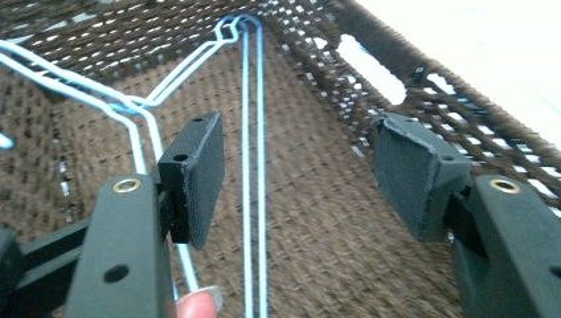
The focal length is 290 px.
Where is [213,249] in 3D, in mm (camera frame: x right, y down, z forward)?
(-51, 70, 220)

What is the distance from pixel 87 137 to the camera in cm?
26.6

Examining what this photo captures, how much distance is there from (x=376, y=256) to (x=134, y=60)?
31.5cm

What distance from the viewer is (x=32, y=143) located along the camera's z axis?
0.210m

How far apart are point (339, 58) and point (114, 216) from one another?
0.236m

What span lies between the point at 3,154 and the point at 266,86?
218 millimetres

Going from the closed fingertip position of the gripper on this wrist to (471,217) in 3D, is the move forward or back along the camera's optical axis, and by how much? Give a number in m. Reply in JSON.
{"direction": "back", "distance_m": 0.034}

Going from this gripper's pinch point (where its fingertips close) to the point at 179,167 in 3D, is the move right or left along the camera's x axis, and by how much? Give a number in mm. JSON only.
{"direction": "left", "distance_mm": 32}

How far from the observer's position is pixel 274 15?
32.2 centimetres

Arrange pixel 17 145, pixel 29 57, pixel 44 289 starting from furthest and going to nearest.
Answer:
pixel 29 57, pixel 17 145, pixel 44 289

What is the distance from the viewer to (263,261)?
0.715 ft

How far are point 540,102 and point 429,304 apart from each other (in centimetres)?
27.7

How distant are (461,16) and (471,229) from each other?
446 mm

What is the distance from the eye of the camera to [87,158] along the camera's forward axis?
254 mm

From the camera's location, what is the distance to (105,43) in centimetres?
28.7

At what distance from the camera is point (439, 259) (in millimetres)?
225

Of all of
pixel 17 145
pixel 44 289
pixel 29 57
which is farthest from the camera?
pixel 29 57

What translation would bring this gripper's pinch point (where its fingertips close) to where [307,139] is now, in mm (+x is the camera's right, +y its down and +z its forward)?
(21, -14, 170)

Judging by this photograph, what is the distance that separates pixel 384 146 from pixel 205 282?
166 millimetres

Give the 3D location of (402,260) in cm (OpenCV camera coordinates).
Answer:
(9.6, 7.9, 22.4)

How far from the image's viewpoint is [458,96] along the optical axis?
0.177 m

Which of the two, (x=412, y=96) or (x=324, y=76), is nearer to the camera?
(x=412, y=96)

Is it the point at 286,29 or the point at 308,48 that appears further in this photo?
the point at 286,29

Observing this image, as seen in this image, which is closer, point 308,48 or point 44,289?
point 44,289

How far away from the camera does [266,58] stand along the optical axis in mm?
332

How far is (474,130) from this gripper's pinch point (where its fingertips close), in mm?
135

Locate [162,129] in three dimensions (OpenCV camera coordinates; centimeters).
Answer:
(-11.3, -2.9, 27.4)
